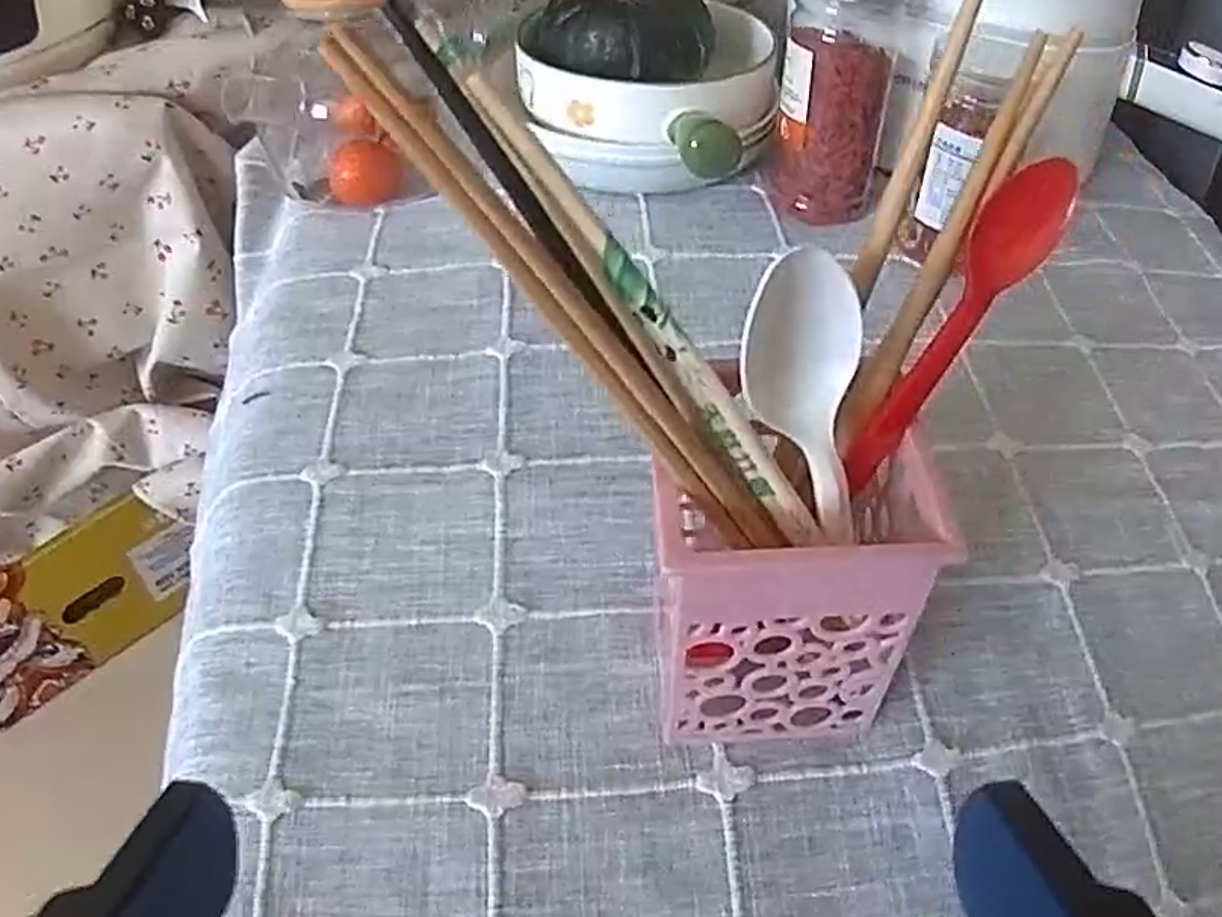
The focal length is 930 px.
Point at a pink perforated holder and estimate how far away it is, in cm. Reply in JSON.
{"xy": [770, 642], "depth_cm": 24.8}
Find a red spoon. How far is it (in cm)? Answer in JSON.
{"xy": [1023, 218], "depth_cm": 22.8}
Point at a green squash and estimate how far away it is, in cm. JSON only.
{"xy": [628, 20], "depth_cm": 44.5}
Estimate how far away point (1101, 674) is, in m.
0.302
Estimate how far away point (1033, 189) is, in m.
0.223
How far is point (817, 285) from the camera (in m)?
0.210
